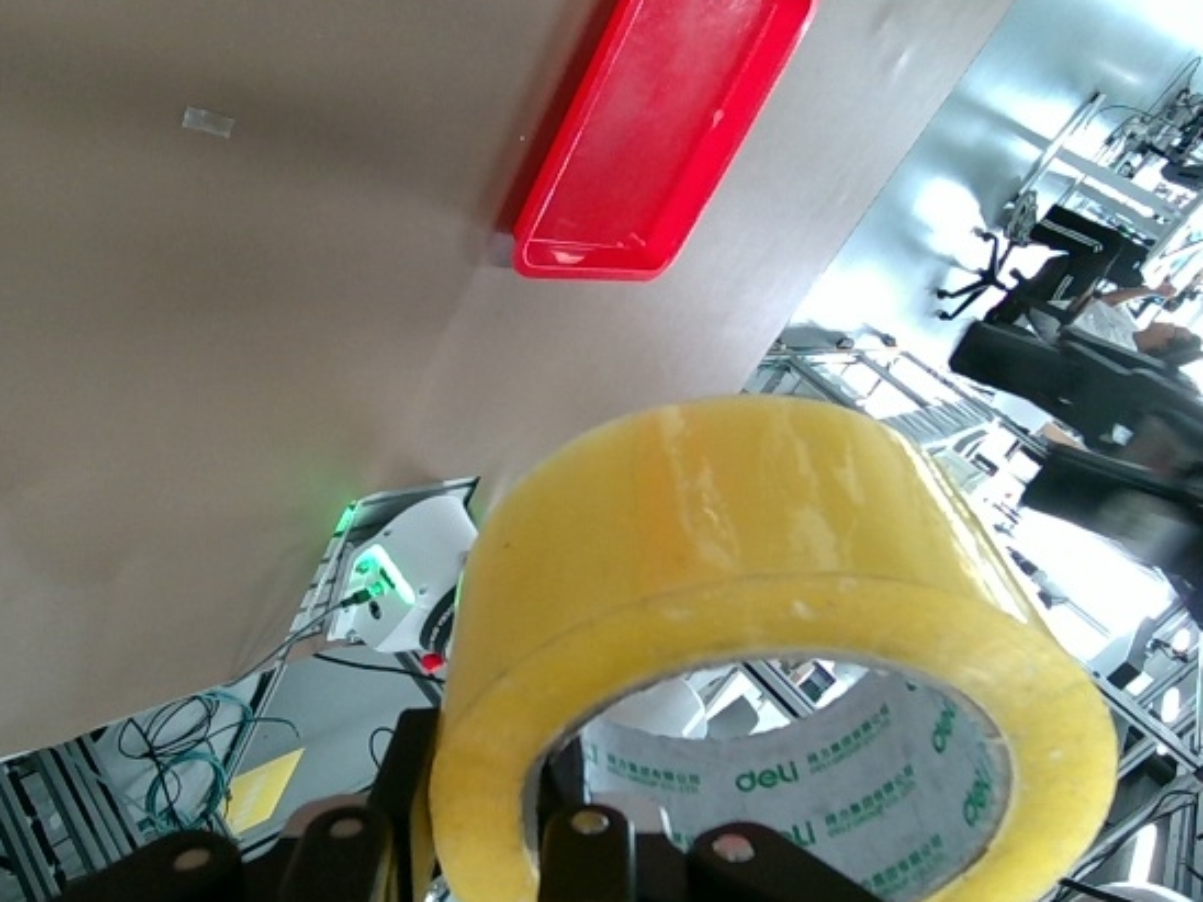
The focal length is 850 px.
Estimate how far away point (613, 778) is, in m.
0.182
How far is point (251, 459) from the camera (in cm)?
75.7
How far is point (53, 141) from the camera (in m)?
0.469
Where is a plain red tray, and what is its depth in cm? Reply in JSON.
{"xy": [716, 7], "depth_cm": 77.4}
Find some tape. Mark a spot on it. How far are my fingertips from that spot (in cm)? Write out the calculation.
Where the fingertips would meet: at (491, 756), depth ≈ 16.4 cm
Tape: at (692, 536), depth ≈ 11.8 cm
Forward = object depth − fingertip depth = 11.8 − 16.4 = -4.6 cm
Right of the fingertips ≈ 3.1 cm
Down from the fingertips ≈ -4.8 cm
Distance = √(forward² + right² + down²) = √((-4.6)² + 3.1² + (-4.8)²) = 7.3 cm
